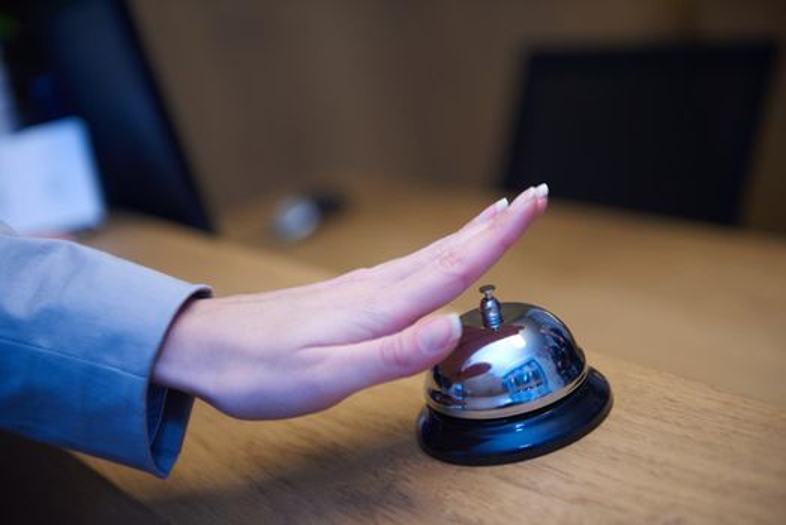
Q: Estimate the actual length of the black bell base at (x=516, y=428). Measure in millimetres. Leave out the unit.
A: 83
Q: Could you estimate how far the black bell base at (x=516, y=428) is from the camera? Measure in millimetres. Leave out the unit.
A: 533
